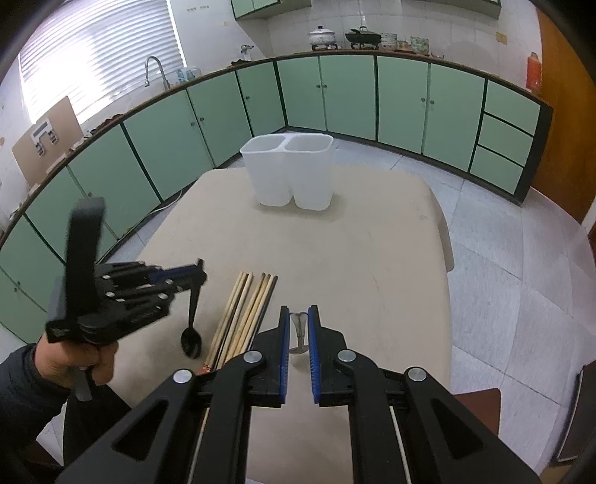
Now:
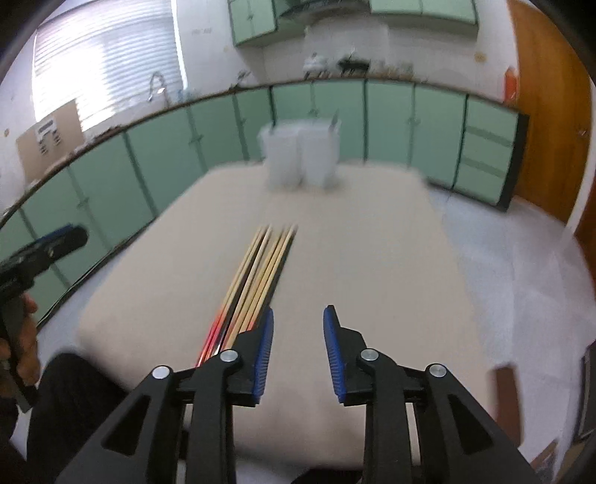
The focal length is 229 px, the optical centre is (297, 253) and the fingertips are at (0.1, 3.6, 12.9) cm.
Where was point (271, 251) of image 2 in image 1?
[255, 293]
